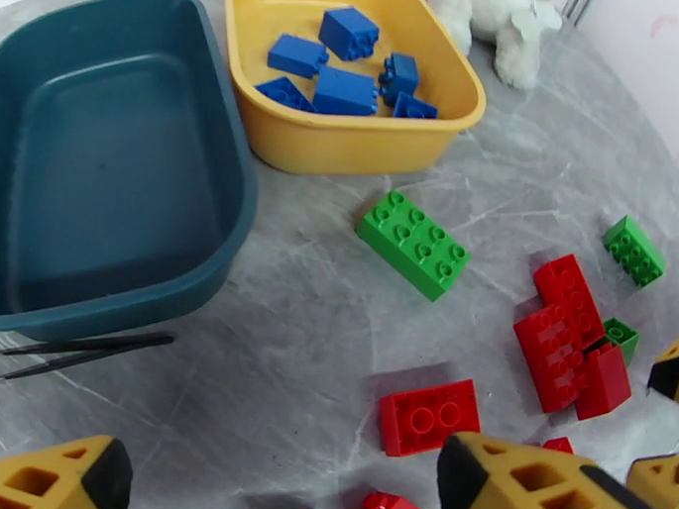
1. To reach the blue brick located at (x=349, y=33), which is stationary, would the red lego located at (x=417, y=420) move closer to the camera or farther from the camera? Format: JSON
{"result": "farther"}
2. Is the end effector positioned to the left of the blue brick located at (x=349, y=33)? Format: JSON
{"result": true}
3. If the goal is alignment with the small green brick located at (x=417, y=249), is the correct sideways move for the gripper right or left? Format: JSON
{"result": "right"}
